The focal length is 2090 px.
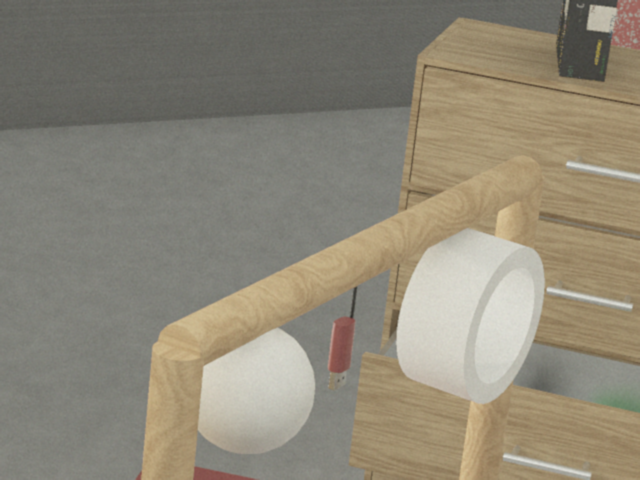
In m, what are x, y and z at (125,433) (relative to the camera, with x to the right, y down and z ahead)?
(-0.316, 0.314, 3.398)

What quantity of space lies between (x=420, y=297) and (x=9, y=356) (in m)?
2.42

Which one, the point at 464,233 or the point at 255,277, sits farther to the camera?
the point at 255,277

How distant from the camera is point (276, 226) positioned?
4.35m

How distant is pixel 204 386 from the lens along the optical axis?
1.12m

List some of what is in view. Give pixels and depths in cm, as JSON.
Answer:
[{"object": "USB stick", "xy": [340, 351], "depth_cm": 122.7}]

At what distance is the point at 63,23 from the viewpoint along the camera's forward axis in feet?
15.46

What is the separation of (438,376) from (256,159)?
3459 mm

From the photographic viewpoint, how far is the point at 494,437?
4.761 feet

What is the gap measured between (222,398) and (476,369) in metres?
0.27

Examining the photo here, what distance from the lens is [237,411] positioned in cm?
111.2

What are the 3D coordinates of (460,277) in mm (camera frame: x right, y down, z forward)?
(86, 23, 1279)

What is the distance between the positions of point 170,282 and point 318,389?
50.5cm

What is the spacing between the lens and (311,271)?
116.3cm

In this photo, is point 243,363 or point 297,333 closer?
point 243,363

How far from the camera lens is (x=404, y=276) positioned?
2.68m

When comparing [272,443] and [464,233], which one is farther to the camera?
[464,233]

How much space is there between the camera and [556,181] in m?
2.58
